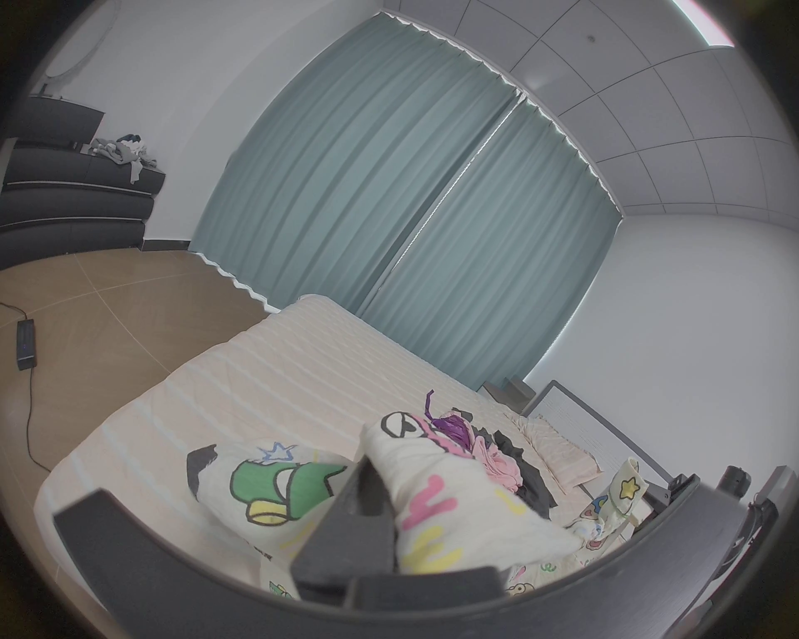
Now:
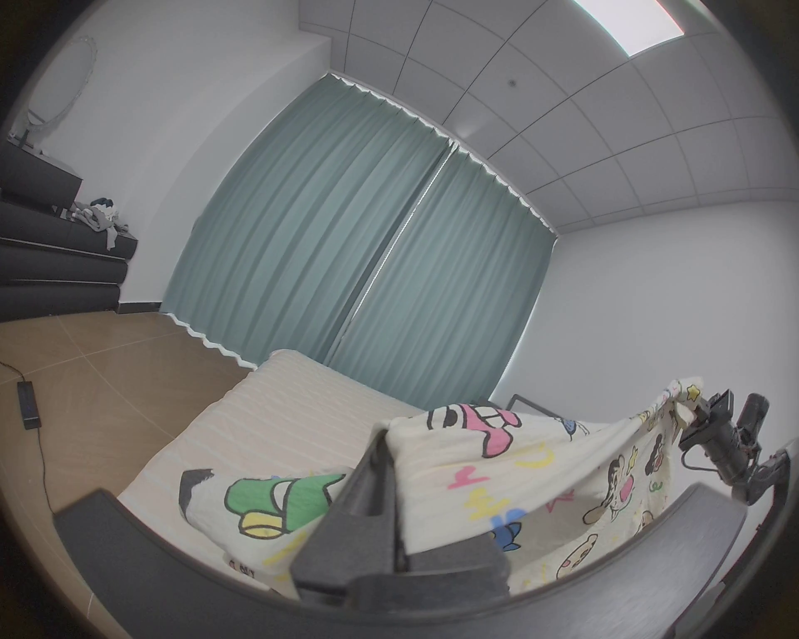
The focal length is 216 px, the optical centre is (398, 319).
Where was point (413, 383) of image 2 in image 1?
[449, 348]
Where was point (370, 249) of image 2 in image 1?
[421, 195]
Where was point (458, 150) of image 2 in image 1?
[526, 101]
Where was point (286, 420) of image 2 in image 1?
[304, 372]
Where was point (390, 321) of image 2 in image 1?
[434, 277]
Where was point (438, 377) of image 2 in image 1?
[476, 346]
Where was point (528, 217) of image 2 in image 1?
[596, 188]
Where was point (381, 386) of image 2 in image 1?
[414, 347]
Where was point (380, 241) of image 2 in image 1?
[433, 187]
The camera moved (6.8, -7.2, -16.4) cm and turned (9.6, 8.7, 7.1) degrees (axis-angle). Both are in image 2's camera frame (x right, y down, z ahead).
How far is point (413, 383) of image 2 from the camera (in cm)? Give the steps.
In image 1: (449, 348)
Lens distortion: small
Corrected for the turn = (449, 348) rotated by (-9.6, -8.7, -7.1) degrees = (422, 380)
Disparity in x = 422 − 413 = 9 px, too small to triangulate
Depth ≈ 193.8 cm
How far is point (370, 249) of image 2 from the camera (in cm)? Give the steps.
In image 1: (421, 195)
Lens distortion: too large to triangulate
Depth ≈ 173.4 cm
